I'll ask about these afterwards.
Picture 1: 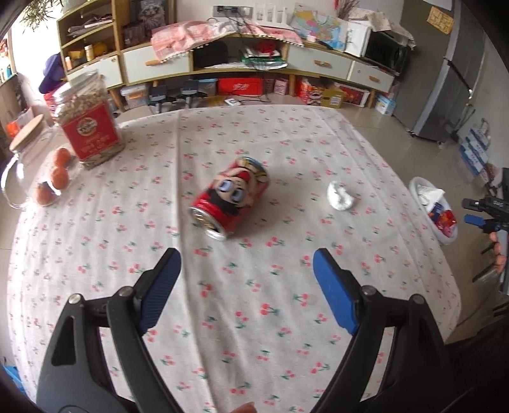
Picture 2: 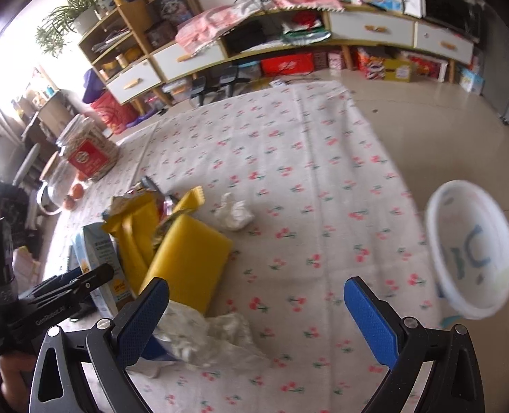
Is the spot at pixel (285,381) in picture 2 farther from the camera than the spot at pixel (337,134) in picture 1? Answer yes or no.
no
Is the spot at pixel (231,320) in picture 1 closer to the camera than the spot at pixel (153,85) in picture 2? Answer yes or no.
yes
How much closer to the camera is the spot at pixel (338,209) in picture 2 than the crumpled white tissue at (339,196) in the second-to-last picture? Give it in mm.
31 mm
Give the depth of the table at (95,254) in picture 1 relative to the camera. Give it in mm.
~177 mm
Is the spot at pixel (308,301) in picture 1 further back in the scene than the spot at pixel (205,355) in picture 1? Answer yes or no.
yes
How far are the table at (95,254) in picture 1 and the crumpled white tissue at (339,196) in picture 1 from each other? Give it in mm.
~318 mm
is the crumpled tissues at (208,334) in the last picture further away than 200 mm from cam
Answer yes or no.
no
